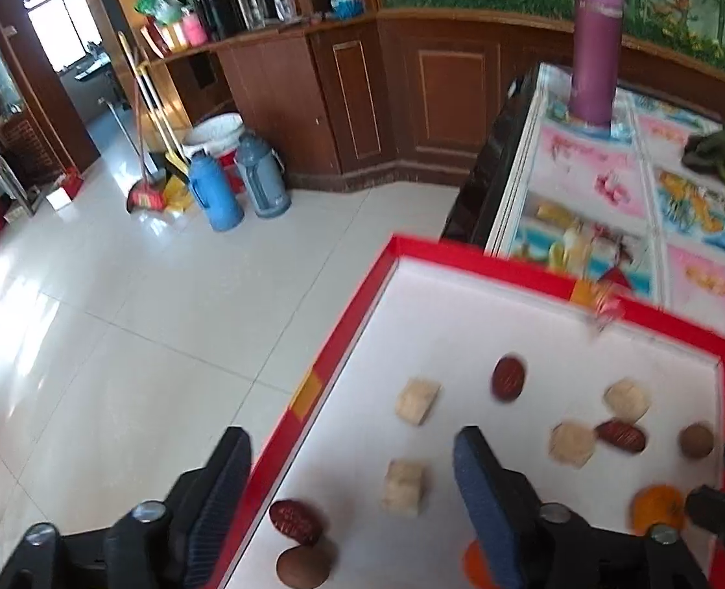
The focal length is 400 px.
Roughly how far is the point at x=77, y=201 from the tray seen at x=290, y=426 in the actual scene in cm?
Answer: 301.9 cm.
Between the date seen at x=295, y=521 and the point at x=399, y=61, how much farther out is the latter in cm?
Answer: 107.9 cm.
Guess how far the brown fruit seen at x=303, y=567 is from the lens. Report lengths in cm.
Answer: 15.2 cm.
Is the gap between the camera and the tray seen at x=290, y=426 smaller than 10 cm? Yes or no?
Answer: No.
What's the additional depth of the point at x=77, y=201 compared with the point at x=285, y=311 in cm?
Answer: 102.8 cm.
